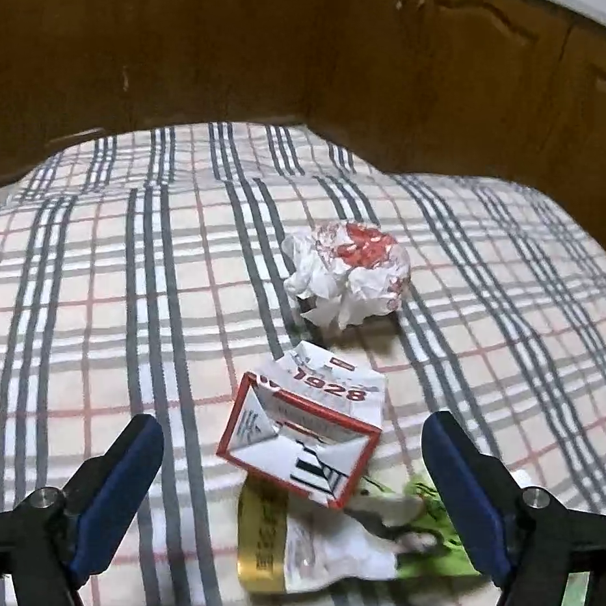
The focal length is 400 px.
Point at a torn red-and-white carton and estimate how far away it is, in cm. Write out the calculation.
Pixel: (302, 428)
Endpoints: (239, 388), (373, 449)
Apparent size = √((373 − 239)² + (449 − 388)²) = 147 px
Actual size ≈ 4.6 cm
Distance from the camera = focal length × actual size ÷ apparent size = 400 × 4.6 ÷ 147 = 12.5 cm
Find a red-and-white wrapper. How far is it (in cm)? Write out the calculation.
Pixel: (353, 269)
Endpoints: (285, 280), (409, 269)
Apparent size = √((409 − 285)² + (280 − 269)²) = 124 px
Actual size ≈ 6.7 cm
Distance from the camera = focal length × actual size ÷ apparent size = 400 × 6.7 ÷ 124 = 21.6 cm
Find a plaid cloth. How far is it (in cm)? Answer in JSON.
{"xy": [13, 331], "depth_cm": 20.2}
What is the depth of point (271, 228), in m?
0.28
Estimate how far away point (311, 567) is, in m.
0.12
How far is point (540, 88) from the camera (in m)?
0.63
